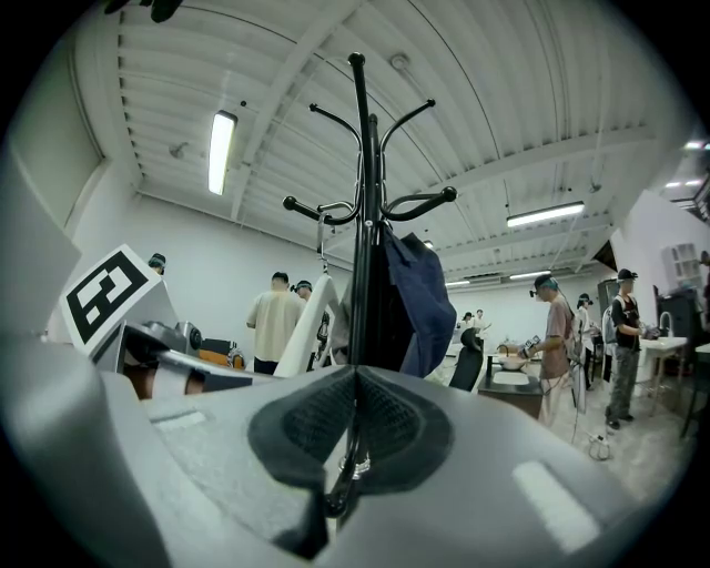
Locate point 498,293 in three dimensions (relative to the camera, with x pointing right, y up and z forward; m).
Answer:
(3.763, -0.262, 3.626)

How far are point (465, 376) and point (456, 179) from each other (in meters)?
2.19

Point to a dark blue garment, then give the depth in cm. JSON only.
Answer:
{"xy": [417, 298], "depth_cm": 18.4}

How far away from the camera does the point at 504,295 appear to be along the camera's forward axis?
3509mm

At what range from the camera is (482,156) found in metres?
1.39

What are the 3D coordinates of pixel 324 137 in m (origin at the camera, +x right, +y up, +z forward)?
(-0.337, 1.580, 1.449)

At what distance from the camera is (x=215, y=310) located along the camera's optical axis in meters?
2.53

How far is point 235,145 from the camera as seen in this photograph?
1.40 meters

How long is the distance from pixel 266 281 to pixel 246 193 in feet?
5.62

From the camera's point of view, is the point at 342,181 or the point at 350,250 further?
the point at 350,250

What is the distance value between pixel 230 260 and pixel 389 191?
3100 millimetres

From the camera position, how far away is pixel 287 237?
3.35 meters

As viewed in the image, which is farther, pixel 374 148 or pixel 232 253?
pixel 232 253

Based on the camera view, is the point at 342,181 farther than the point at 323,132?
Yes

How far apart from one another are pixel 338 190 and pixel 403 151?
1066 millimetres

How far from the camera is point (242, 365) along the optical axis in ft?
6.89

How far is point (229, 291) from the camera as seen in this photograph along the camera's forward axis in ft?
8.93

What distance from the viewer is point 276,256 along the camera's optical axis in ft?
11.12
